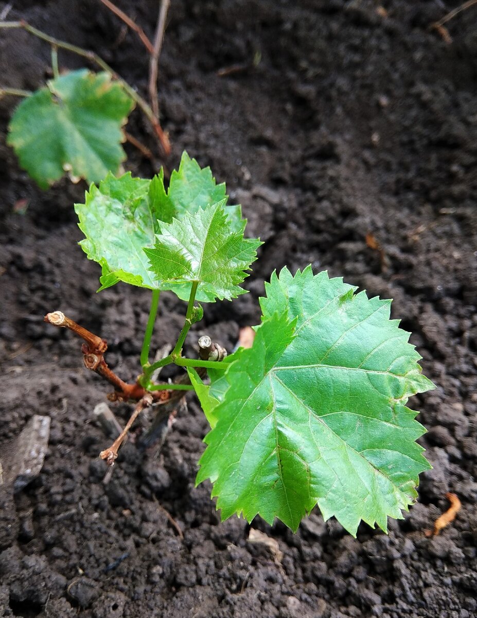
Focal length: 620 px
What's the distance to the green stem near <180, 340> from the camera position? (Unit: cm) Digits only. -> 20.6
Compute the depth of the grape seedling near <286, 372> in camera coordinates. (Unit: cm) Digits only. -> 21.5
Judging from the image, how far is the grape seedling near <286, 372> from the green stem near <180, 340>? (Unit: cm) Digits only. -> 3.9
